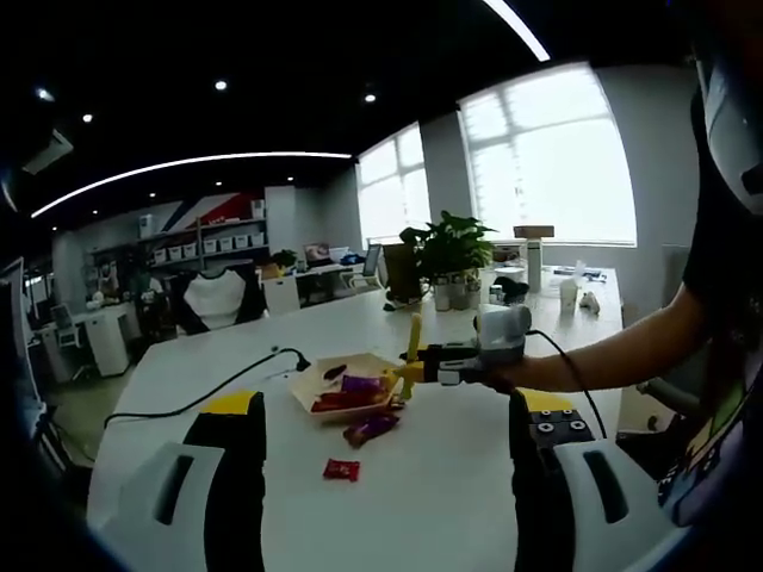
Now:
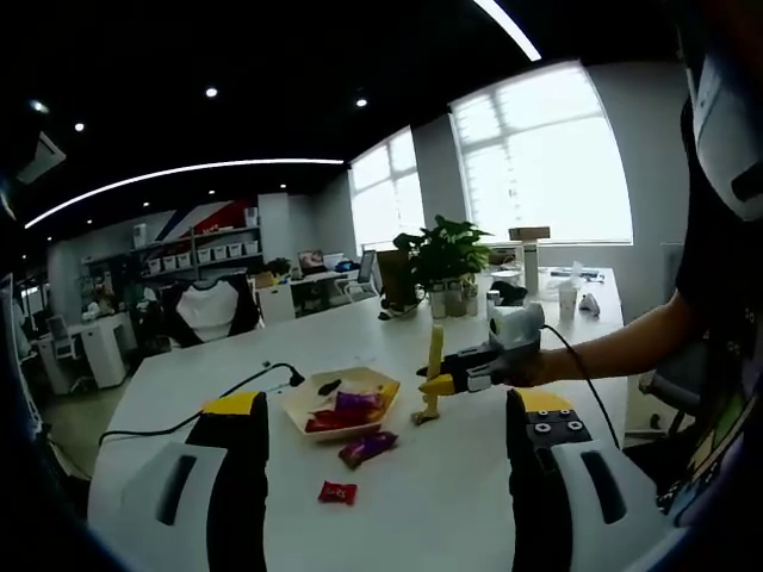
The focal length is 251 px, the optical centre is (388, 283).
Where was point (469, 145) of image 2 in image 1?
[476, 143]
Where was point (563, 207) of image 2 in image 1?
[567, 207]
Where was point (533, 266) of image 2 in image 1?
[536, 263]
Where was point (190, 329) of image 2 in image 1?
[196, 317]
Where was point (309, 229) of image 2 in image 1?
[315, 222]
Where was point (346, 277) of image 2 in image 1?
[351, 270]
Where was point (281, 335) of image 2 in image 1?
[287, 324]
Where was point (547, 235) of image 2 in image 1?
[551, 234]
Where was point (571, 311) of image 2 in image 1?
[572, 308]
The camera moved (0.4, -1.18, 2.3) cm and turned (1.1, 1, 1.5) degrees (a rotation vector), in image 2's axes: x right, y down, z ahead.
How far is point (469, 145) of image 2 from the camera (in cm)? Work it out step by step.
Match in image 1: (476, 143)
Lens distortion: too large to triangulate
Depth by eye ≈ 229.1 cm
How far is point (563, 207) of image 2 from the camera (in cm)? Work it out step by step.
Match in image 1: (567, 207)
Lens distortion: too large to triangulate
Depth by eye ≈ 173.5 cm
